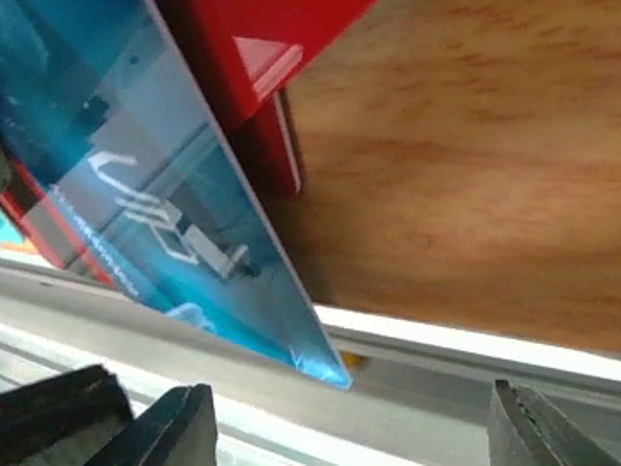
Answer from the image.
Going by depth from the camera, is the point at <544, 79> the nearer one relative to the point at <107, 441>?
A) No
B) Yes
=> B)
From where the camera is, is the point at <609, 275> the more distant one compared to the point at <66, 86>?
A) Yes
B) No
=> B)
How far away does the point at <281, 212> sit from the point where this was shot?
A) 118mm
B) 83mm
=> B)
What is the depth value of the point at <534, 422>?
A) 80mm
B) 137mm
=> A)
Estimate the distance from the camera to the point at <325, 181>.
A) 108mm
B) 74mm
=> B)
Work out how far the point at <66, 86> is from the point at <544, 79>.
A) 58mm
B) 32mm
=> A)
